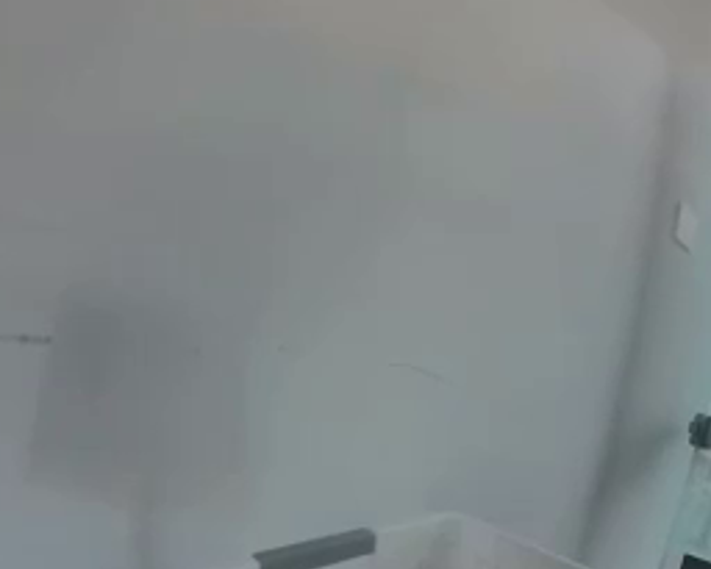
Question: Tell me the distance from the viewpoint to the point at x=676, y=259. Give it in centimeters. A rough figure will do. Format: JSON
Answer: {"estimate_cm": 78}

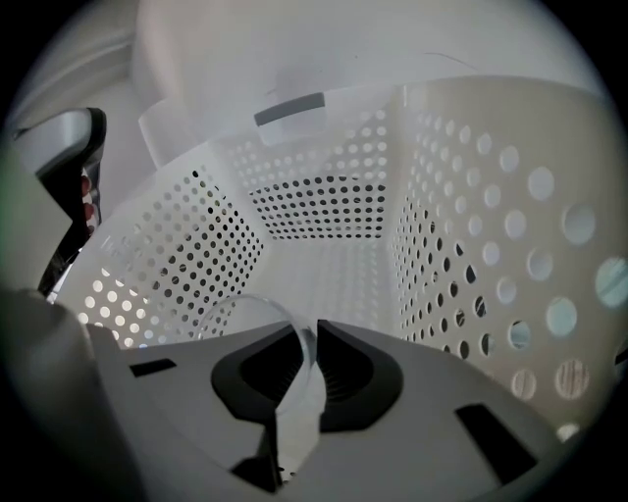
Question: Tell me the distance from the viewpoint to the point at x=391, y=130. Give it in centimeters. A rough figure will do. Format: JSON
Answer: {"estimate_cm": 11}

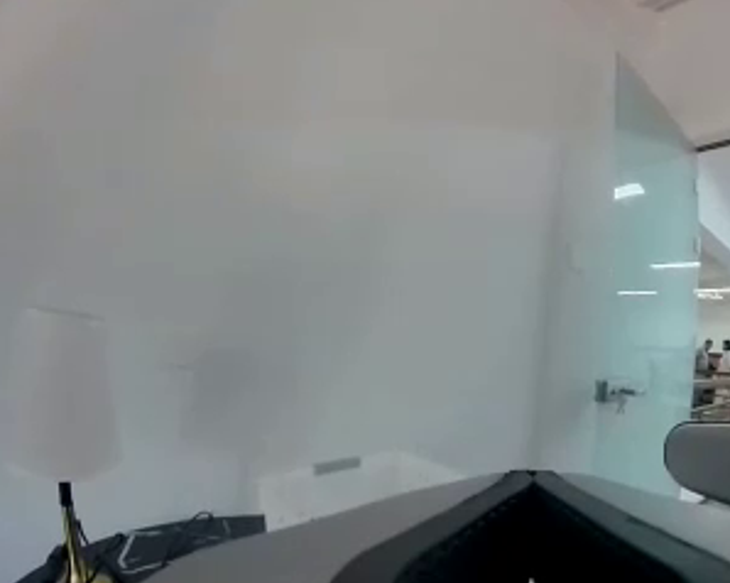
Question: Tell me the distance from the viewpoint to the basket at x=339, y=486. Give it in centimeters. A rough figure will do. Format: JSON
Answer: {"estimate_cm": 55}

